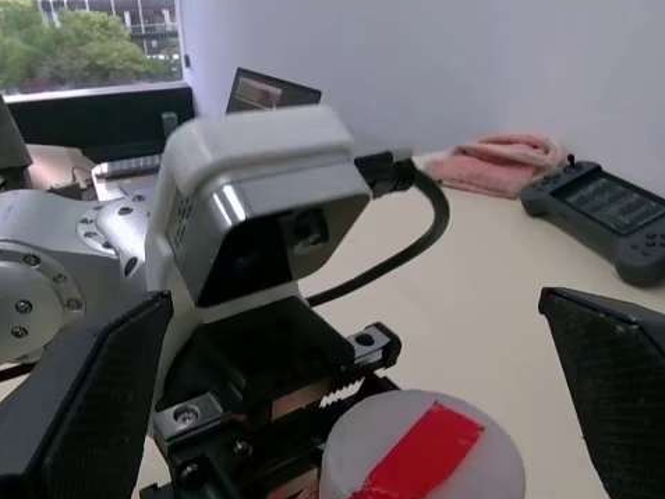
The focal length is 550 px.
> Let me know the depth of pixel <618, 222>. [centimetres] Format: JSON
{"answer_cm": 57.2}
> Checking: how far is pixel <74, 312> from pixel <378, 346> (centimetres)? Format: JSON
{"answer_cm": 12.8}
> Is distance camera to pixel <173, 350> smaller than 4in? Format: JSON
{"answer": false}
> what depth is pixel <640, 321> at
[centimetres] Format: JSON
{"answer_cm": 7.9}
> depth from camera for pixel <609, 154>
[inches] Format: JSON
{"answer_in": 28.7}
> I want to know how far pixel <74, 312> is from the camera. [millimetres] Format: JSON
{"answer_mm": 215}
